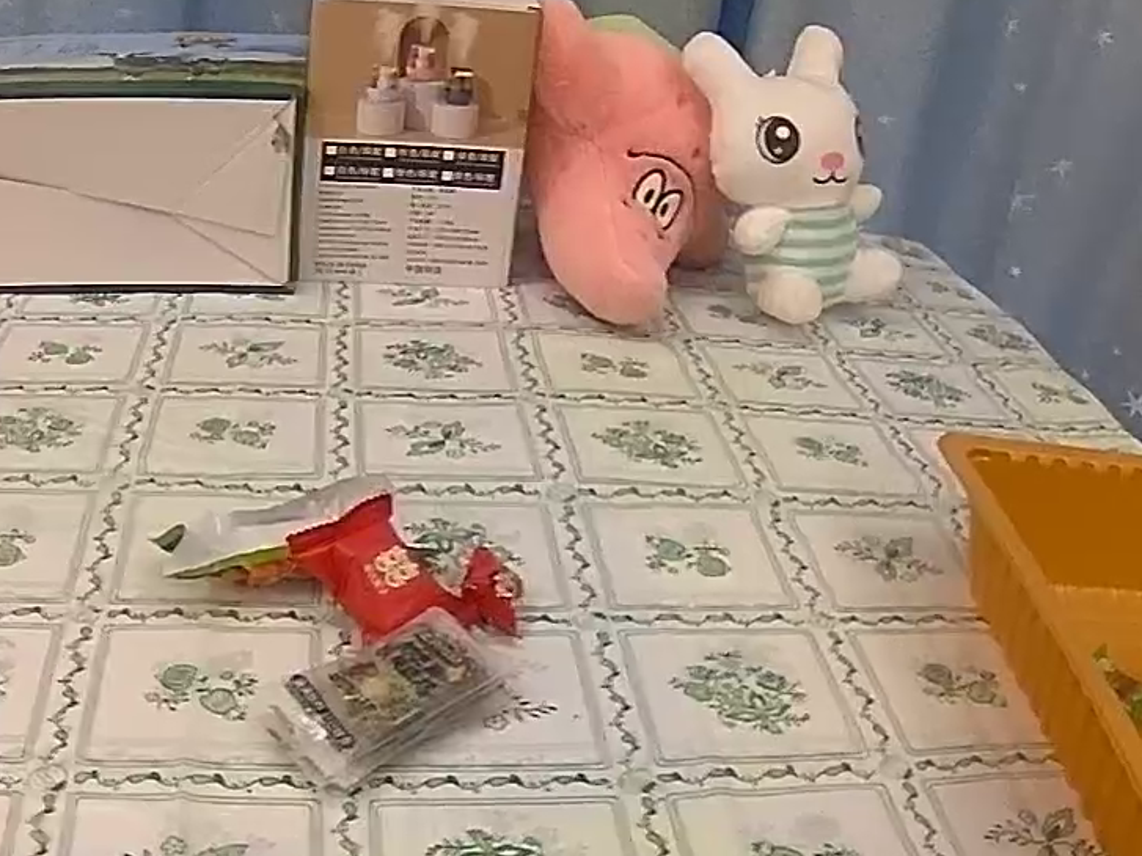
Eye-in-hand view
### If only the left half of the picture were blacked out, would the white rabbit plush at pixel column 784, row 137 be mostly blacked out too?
no

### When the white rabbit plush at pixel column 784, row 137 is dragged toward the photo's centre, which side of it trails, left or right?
right

